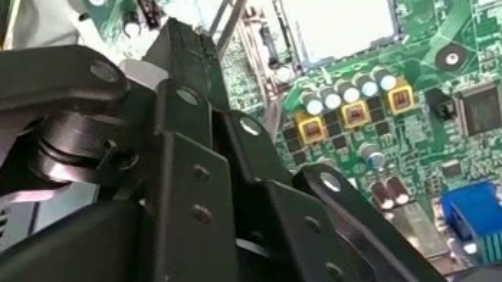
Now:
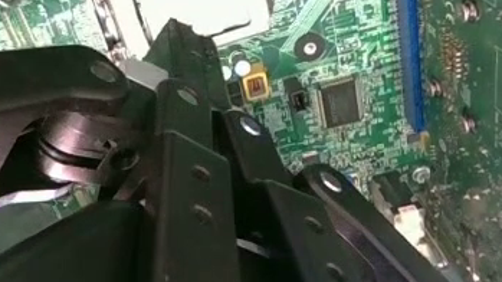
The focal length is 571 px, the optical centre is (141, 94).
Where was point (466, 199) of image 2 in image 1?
out of view
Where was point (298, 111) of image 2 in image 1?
[444, 121]
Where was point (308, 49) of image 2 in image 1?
[450, 60]
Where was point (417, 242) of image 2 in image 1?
out of view
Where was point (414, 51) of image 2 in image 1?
out of view
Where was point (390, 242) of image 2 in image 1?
on the gripper
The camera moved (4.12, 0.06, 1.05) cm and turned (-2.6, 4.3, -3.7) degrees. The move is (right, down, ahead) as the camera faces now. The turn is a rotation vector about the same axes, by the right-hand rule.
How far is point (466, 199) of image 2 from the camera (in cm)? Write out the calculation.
Match in image 1: out of view, so can't triangulate
Estimated depth ≈ 20.5 cm
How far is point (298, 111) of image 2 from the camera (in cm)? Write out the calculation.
Match in image 1: (444, 121)
Lens distortion: small
Corrected for the turn = (444, 121) rotated by (2.6, -4.3, 3.7) degrees = (389, 112)
Disparity in x = 389 − 298 = 91 px
Pixels from centre = 389 − 141 = 248 px
Depth = (focal length × move right − pixels from centre × move ahead) ÷ disparity = (571 × 4.12 − 248 × 1.05) ÷ 91 = (2352.52 − 260.4) ÷ 91 = 2092.12 ÷ 91 = 23.0 cm
